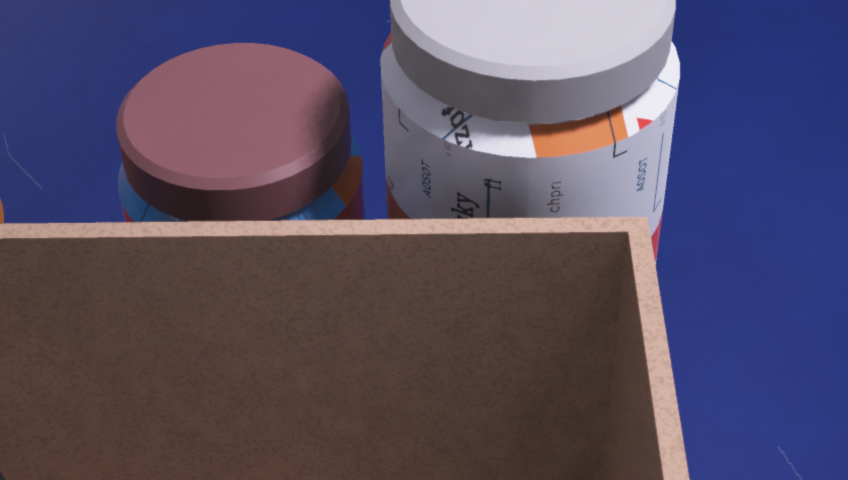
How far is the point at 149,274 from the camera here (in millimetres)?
310

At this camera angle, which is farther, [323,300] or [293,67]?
[293,67]

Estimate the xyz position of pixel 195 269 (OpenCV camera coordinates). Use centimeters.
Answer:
(-4.8, 0.6, 30.9)

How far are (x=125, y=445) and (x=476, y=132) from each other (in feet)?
0.375

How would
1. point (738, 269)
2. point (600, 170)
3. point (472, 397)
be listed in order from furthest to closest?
point (738, 269) > point (472, 397) > point (600, 170)

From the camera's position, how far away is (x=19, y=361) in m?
0.329

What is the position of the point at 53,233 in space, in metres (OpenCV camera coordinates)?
(-0.076, -0.001, 0.304)

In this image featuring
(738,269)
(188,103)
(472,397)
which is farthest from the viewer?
(738,269)

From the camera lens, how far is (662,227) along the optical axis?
1.568 ft

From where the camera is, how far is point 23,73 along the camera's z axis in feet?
1.782

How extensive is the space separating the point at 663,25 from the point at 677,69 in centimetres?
2.1

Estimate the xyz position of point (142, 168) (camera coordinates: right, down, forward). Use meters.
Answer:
(-0.065, -0.017, 0.346)

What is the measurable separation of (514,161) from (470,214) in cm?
2.0

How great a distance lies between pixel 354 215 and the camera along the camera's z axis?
36.9cm

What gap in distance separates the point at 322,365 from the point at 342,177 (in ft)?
0.182

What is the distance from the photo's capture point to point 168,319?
0.320 meters

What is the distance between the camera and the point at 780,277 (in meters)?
0.461

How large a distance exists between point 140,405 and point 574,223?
0.110 metres

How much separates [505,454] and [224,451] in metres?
0.066

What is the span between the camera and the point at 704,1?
1.868 ft

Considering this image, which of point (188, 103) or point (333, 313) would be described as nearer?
point (333, 313)

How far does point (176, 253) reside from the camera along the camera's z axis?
0.306 meters
